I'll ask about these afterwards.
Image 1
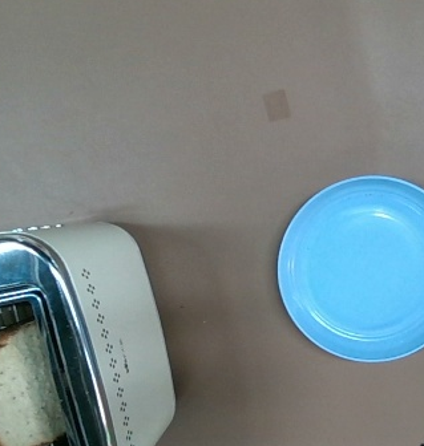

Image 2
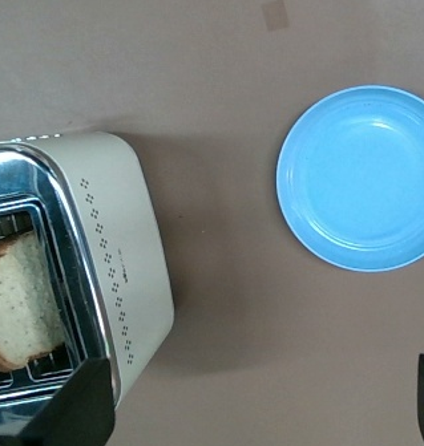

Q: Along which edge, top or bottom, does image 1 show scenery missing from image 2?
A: top
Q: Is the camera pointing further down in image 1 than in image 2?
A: no
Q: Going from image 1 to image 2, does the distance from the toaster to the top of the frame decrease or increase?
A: decrease
